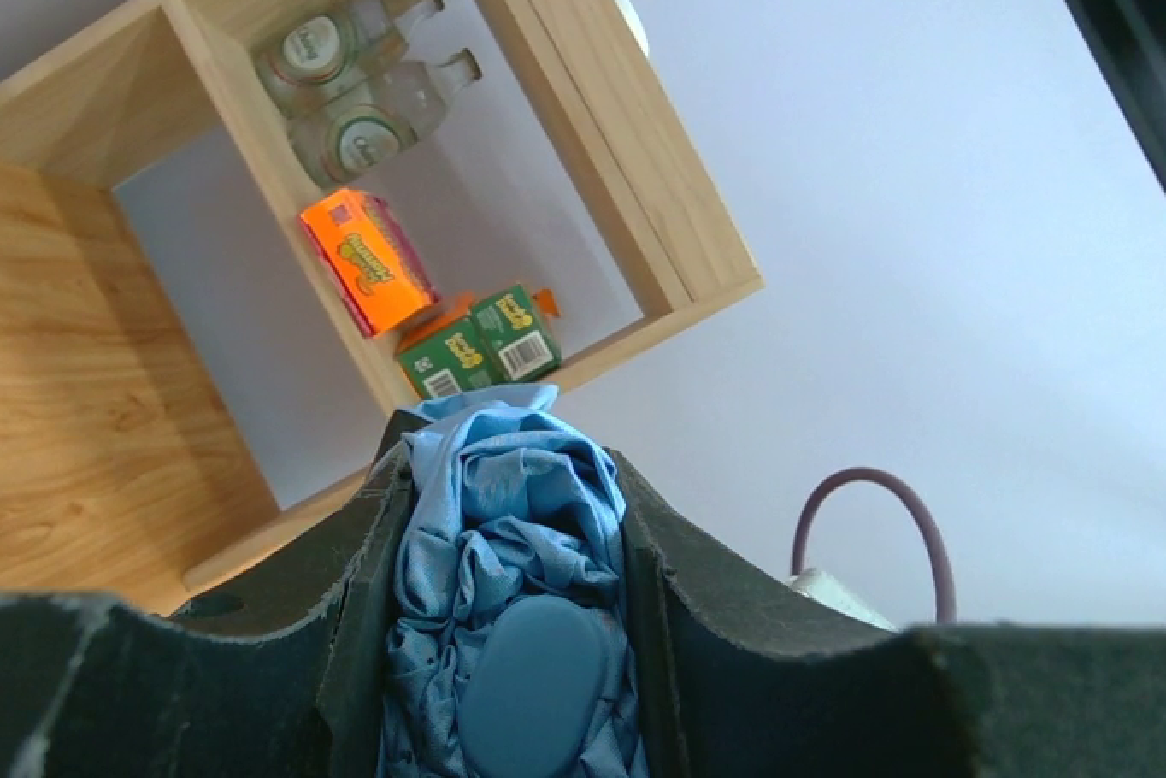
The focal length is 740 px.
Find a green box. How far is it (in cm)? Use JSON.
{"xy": [524, 349], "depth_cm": 56.5}
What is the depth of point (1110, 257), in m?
0.720
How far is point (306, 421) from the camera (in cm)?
77.5
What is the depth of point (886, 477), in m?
0.749
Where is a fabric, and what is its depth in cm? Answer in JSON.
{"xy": [513, 530], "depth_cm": 10.8}
